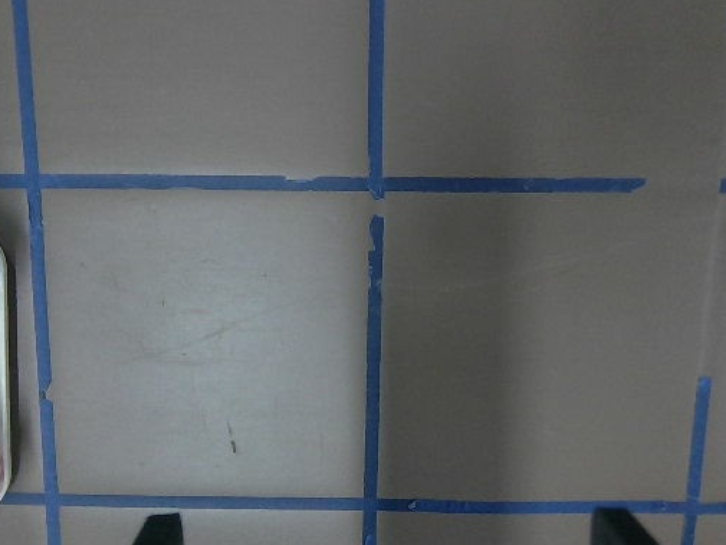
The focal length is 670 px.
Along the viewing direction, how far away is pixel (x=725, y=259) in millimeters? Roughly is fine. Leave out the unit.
482
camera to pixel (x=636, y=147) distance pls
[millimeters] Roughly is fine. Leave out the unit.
468
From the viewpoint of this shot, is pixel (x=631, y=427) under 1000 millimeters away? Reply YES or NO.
YES
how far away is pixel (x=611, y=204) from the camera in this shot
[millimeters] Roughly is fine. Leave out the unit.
473
